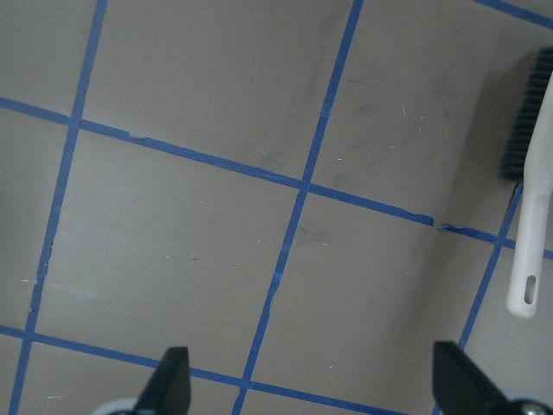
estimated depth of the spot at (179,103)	0.41 m
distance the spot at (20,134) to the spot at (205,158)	0.19 m
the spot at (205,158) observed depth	0.42 m
